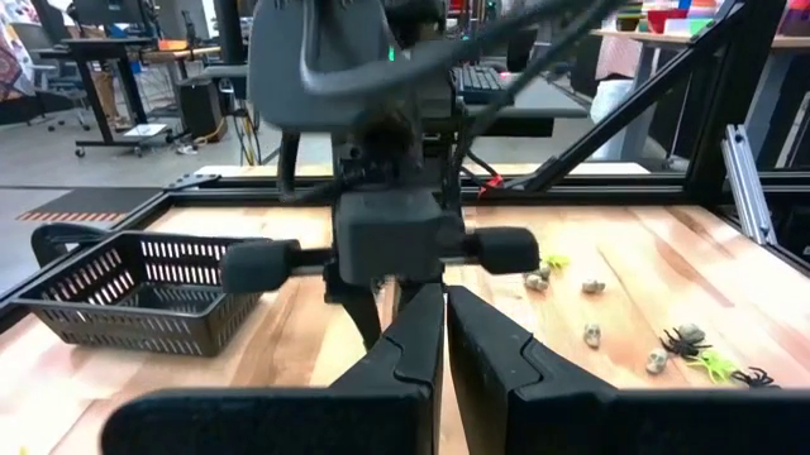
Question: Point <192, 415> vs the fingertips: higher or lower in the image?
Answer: lower

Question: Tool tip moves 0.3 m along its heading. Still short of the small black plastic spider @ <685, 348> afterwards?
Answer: nope

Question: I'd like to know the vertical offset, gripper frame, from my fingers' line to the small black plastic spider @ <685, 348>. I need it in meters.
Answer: 0.132 m down

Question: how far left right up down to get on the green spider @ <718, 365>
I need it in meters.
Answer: 0.210 m right, then 0.134 m down

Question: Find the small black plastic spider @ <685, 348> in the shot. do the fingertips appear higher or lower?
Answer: higher

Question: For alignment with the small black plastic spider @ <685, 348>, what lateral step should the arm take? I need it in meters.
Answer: 0.197 m right

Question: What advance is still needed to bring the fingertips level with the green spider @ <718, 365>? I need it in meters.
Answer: 0.143 m

